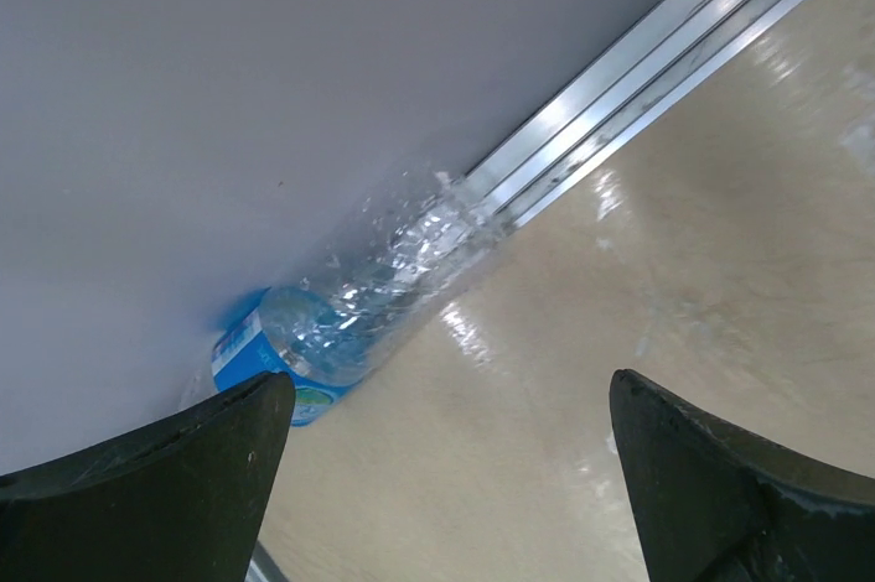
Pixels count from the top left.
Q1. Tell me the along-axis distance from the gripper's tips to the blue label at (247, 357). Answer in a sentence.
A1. Projected onto the approach axis, the distance from the fingertips to the blue label at (247, 357) comes to 57 millimeters.

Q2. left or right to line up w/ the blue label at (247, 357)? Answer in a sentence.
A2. To line up with the blue label at (247, 357), the gripper must shift left.

